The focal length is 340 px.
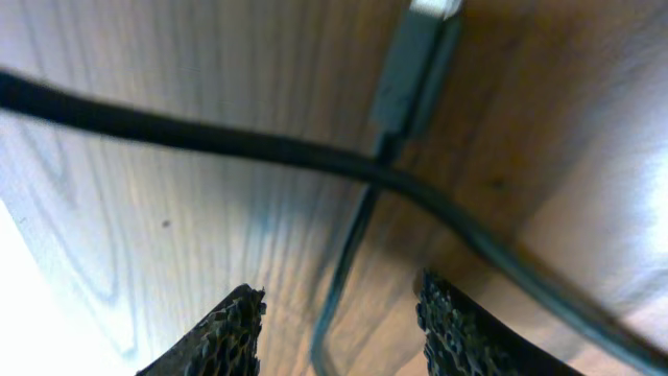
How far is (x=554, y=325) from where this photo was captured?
0.271 ft

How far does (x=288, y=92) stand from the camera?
0.296 feet

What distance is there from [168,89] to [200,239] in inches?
2.47

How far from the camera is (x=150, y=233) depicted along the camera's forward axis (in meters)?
0.162

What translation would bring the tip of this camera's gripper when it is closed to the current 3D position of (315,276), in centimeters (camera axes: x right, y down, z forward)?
(-0.5, -0.3, 2.3)

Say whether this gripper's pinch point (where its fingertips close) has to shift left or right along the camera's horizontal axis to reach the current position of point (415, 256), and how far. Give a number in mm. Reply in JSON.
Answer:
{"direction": "right", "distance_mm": 24}

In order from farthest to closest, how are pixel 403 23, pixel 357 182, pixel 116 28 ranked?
pixel 116 28 > pixel 357 182 > pixel 403 23

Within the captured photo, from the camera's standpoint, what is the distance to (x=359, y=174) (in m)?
0.088

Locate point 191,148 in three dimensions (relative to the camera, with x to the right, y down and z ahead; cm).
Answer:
(-4.7, -1.3, 11.3)

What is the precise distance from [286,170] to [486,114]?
55mm

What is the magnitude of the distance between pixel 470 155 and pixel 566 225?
0.97 inches

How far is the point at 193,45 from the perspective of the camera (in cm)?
9.9

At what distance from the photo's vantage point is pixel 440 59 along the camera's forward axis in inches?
2.67

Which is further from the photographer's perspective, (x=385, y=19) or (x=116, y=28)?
(x=116, y=28)

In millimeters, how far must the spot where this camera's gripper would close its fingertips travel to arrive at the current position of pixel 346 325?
33

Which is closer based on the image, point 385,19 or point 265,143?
point 385,19

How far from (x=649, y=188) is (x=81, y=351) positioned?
480 millimetres

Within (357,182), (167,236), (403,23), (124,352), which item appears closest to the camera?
(403,23)

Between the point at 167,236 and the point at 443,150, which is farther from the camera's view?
the point at 167,236

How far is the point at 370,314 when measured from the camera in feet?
0.375

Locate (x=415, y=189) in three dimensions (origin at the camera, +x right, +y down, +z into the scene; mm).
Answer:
(21, 1, 84)

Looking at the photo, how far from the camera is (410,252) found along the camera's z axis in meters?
0.093

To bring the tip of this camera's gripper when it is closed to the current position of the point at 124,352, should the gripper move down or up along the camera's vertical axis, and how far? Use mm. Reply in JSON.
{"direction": "down", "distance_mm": 108}

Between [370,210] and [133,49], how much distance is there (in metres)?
0.095

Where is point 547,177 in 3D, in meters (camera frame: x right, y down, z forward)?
(0.044, -0.002, 0.069)

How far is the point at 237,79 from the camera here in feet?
0.318

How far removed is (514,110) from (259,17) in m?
0.063
